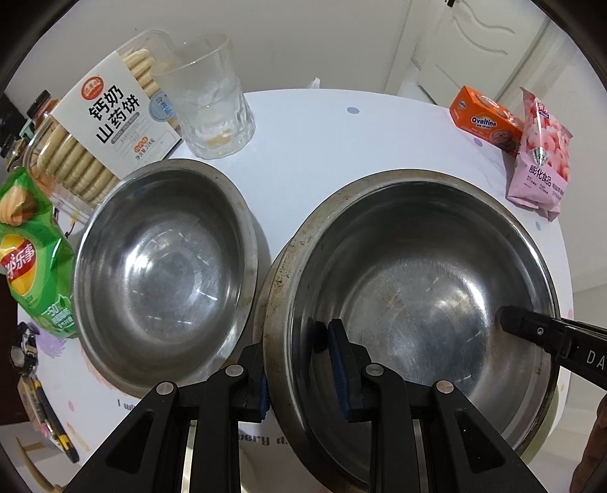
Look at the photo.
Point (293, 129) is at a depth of 23 cm.
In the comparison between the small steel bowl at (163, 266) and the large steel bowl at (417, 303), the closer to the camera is the large steel bowl.
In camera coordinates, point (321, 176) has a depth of 21 cm.
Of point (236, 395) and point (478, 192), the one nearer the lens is point (236, 395).
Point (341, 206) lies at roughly 11 cm from the camera.
